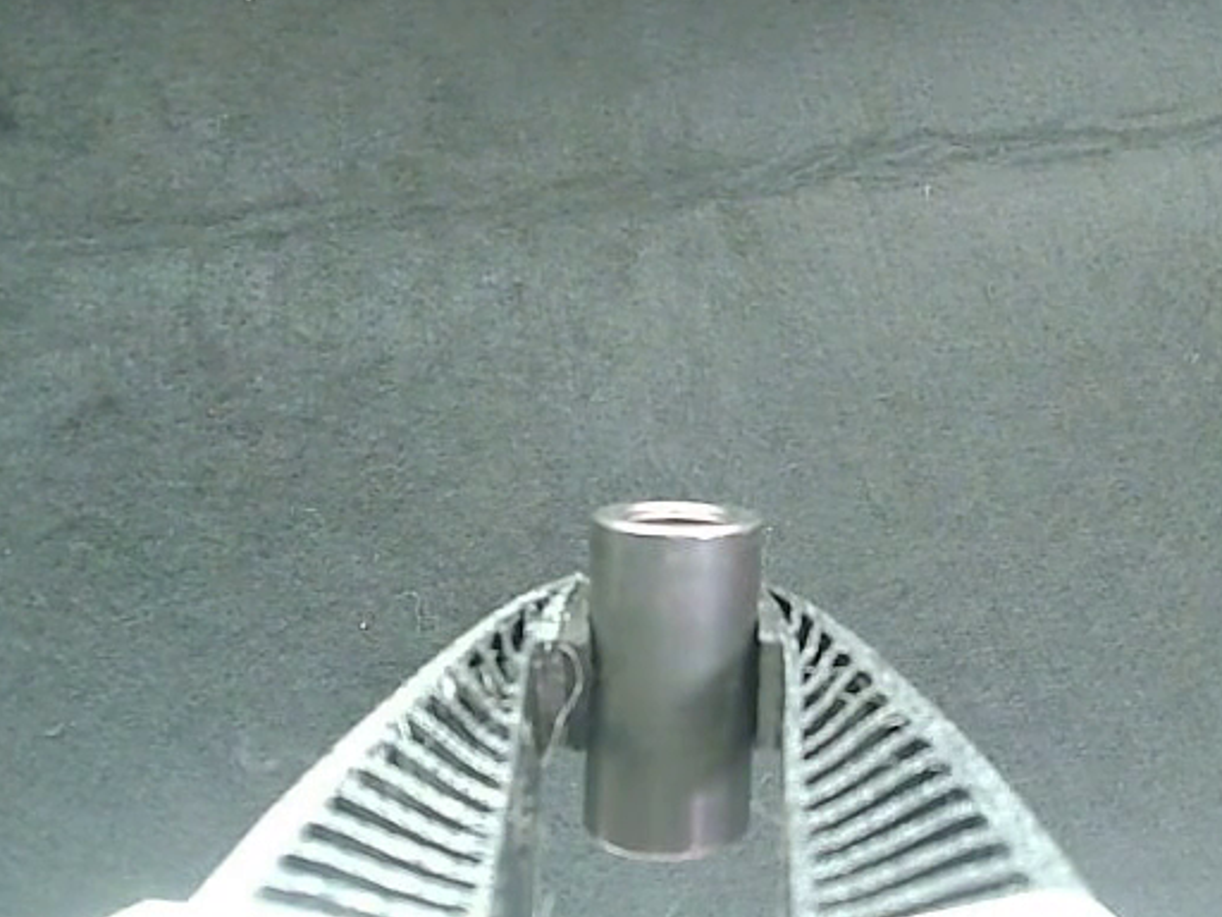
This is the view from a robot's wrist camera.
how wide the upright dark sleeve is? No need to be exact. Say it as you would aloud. two centimetres
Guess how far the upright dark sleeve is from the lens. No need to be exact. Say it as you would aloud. twelve centimetres
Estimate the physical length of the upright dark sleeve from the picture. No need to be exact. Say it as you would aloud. four centimetres
